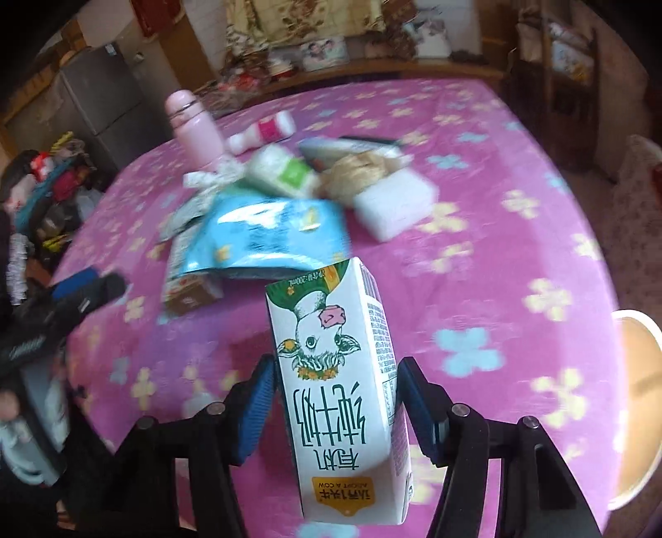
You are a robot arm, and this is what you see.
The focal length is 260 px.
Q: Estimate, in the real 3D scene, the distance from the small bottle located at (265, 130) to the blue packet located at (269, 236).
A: approx. 276 millimeters
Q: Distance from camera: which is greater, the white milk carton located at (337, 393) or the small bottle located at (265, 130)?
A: the small bottle
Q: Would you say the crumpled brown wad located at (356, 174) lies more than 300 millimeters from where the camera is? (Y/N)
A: N
